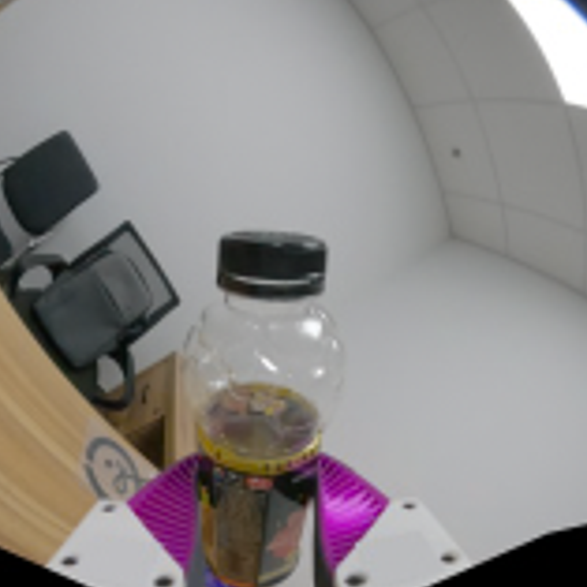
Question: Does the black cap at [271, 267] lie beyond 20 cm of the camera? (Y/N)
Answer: N

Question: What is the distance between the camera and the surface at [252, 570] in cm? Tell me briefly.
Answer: 10.8 cm or so.

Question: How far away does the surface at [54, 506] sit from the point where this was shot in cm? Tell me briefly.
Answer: Somewhere near 29.5 cm.

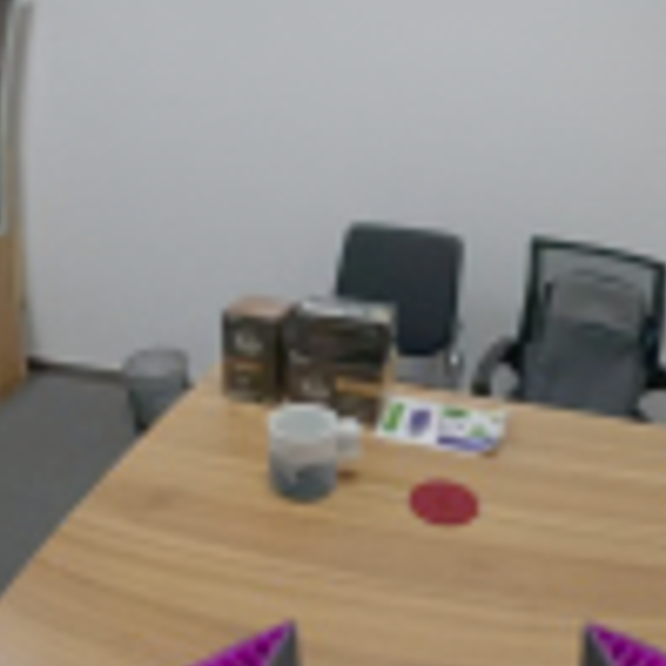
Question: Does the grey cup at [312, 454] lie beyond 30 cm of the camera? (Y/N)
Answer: Y

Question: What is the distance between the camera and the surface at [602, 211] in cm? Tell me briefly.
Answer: 184.5 cm or so.

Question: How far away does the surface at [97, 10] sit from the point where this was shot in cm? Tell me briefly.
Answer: Somewhere near 206.9 cm.

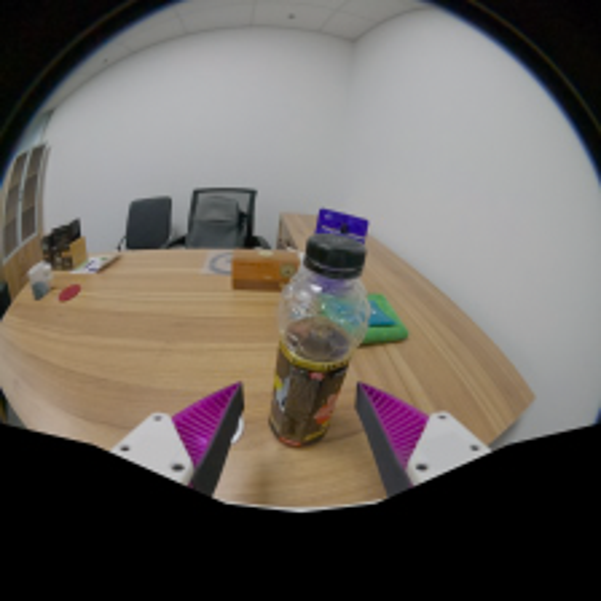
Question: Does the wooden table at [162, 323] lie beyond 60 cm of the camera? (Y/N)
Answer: N

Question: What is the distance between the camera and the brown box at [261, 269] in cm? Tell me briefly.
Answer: 52.5 cm or so.

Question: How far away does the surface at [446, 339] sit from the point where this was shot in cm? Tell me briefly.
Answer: Somewhere near 47.2 cm.

